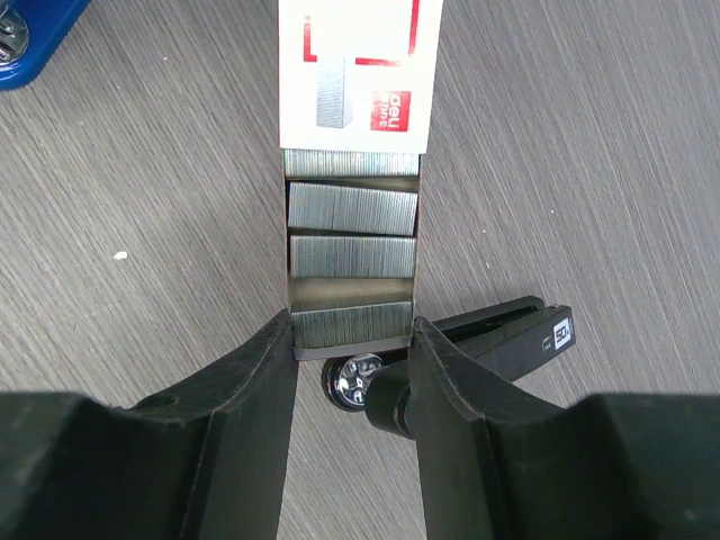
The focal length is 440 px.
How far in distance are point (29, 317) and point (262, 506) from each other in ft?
0.55

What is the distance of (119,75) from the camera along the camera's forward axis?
20.2 cm

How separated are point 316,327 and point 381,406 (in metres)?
0.08

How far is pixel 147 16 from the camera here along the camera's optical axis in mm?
205

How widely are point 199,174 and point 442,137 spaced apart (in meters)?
0.14

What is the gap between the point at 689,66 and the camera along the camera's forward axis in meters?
0.35

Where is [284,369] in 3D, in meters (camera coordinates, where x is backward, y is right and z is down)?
(-0.108, -0.019, 0.024)

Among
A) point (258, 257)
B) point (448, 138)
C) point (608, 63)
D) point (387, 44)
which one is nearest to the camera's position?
point (387, 44)

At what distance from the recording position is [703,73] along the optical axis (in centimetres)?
35.2

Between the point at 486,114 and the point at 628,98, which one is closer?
the point at 486,114

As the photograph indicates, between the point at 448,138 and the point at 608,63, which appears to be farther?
the point at 608,63

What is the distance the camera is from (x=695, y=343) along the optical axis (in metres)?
0.36

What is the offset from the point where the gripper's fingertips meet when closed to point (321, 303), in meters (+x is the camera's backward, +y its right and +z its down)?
(0.023, -0.009, -0.008)

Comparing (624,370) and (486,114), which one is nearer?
(486,114)

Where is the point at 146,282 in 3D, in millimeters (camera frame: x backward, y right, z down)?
(-208, -102, 6)

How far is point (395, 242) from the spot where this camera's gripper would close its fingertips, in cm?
3.8

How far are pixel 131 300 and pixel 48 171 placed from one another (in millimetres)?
67

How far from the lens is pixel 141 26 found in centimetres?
20.4

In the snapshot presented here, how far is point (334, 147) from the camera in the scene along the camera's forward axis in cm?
11.3

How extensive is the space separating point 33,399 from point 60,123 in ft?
0.68

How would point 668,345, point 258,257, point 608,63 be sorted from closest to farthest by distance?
1. point 258,257
2. point 608,63
3. point 668,345

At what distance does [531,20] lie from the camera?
288 mm

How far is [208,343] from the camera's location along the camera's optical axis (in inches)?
8.60

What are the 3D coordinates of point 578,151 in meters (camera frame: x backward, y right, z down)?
(-0.305, 0.151, -0.082)

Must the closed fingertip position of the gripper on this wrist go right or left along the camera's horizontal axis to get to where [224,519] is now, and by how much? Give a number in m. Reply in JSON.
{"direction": "left", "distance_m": 0.019}

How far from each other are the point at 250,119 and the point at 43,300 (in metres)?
0.13

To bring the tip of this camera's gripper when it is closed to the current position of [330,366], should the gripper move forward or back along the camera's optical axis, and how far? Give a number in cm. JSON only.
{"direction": "forward", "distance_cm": 8.8}
